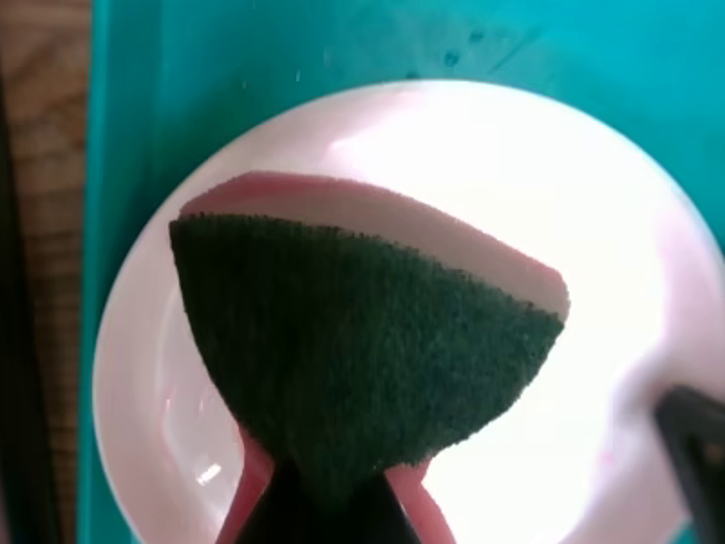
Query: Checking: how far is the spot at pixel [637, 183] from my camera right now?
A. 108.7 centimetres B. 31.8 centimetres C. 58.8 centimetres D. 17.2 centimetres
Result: D
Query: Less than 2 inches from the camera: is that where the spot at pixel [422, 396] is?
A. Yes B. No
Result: B
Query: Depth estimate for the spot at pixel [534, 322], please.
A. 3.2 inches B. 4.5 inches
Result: A
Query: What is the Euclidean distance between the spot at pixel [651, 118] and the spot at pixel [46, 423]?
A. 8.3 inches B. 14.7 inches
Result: A
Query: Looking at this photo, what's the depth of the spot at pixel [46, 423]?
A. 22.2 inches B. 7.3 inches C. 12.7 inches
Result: B
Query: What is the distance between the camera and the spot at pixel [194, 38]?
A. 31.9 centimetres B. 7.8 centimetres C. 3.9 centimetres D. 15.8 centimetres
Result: D
